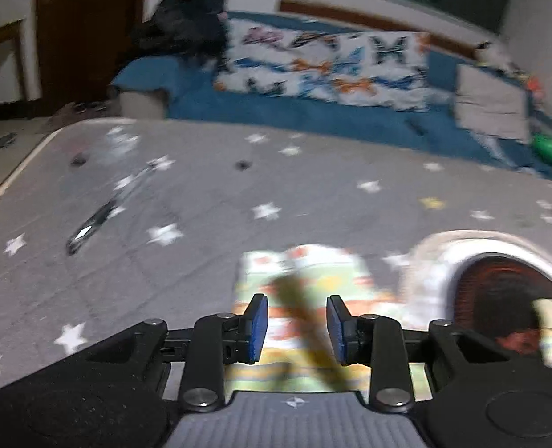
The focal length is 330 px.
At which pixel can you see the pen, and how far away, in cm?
(103, 216), 28.2 cm

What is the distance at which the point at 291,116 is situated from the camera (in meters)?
1.319

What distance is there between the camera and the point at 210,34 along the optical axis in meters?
1.330

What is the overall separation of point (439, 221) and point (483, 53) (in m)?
2.167

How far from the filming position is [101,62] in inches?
70.52

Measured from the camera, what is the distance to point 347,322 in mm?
110

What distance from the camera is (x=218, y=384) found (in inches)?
2.62

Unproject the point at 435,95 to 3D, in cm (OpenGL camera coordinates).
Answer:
(95.4, 78.2, -173.2)

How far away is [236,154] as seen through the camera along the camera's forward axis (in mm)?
400

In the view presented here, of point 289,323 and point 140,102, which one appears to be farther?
point 140,102

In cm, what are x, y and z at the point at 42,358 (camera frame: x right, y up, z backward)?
(-16.3, -9.2, -17.3)

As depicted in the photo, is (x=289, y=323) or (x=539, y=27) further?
(x=539, y=27)

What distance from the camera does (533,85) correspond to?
1.708 metres

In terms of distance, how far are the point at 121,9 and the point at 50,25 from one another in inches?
21.60

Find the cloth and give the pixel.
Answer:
(309,274)

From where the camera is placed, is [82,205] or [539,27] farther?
[539,27]

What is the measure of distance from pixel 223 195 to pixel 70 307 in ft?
0.609

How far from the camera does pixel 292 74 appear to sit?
150.2 centimetres

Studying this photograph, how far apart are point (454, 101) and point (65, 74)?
2623mm
